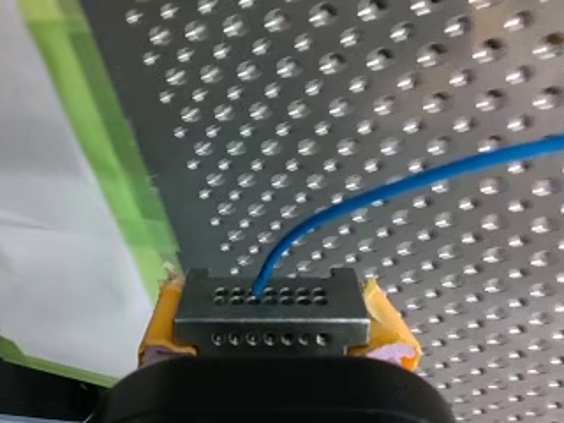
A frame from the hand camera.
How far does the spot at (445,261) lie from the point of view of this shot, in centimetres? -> 26.8 centimetres or so.
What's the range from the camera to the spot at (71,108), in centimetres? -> Approximately 29.8 centimetres.
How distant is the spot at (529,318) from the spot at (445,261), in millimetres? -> The distance is about 51 millimetres.
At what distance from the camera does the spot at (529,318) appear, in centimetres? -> Close to 27.1 centimetres.
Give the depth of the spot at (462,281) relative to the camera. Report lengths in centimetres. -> It's 27.2 centimetres away.
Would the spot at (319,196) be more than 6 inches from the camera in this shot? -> yes
